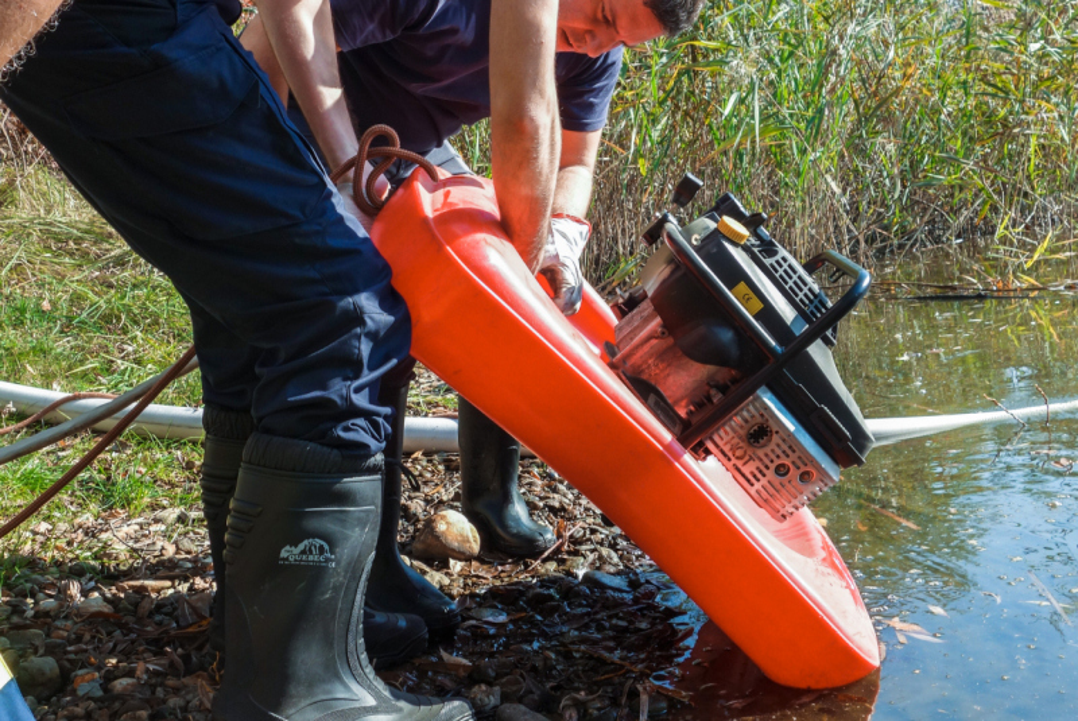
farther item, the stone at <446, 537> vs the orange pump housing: stone
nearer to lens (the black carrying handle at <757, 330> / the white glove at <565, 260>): black carrying handle
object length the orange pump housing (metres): 0.83
